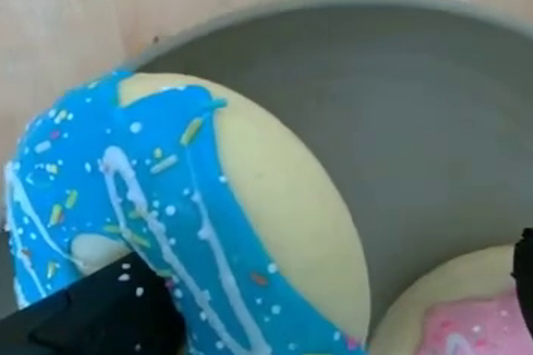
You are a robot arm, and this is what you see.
Q1. To centre the pink donut @ (461, 349) in the photo, should the pink donut @ (461, 349) be slid left or right, as seen from the camera?
A1. Left

Q2. If I exchange the positions of the blue sprinkled donut @ (199, 237) and the pink donut @ (461, 349), which way does the pink donut @ (461, 349) travel in this photo, left or right?
A2. Left

Q3. If the photo is revealed on screen with a downward wipe, which of the blue sprinkled donut @ (199, 237) or the pink donut @ (461, 349) shows up first?
A3. The blue sprinkled donut

